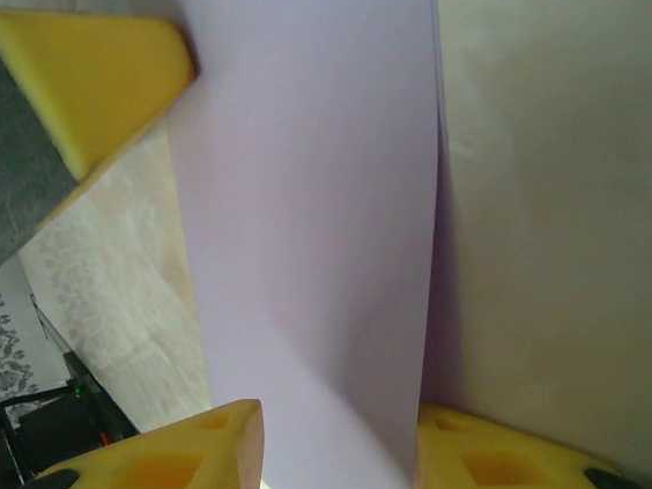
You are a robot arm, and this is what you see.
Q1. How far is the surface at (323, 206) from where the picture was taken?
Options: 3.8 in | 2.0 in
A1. 3.8 in

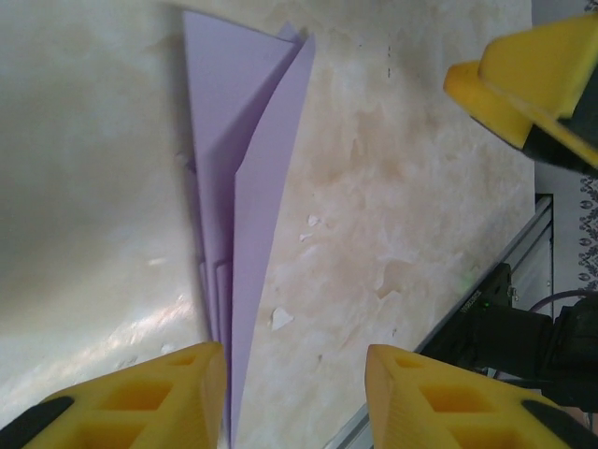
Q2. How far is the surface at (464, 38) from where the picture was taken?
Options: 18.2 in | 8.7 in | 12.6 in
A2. 12.6 in

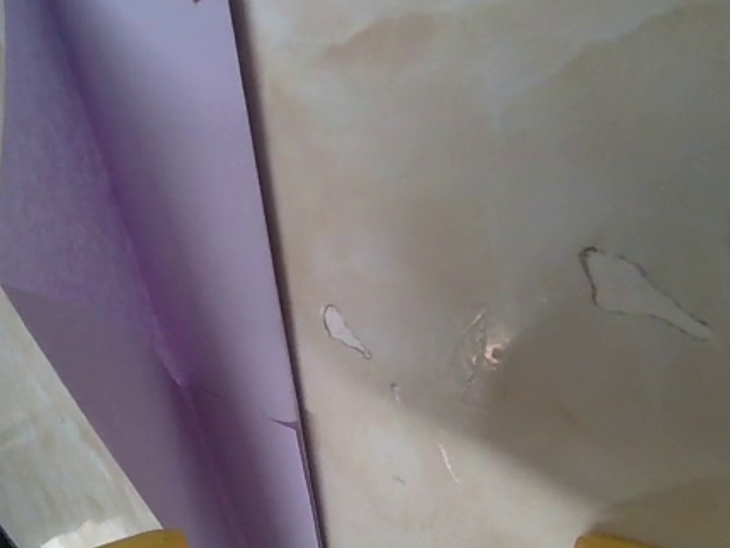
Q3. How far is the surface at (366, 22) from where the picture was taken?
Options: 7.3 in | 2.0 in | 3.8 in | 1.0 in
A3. 3.8 in

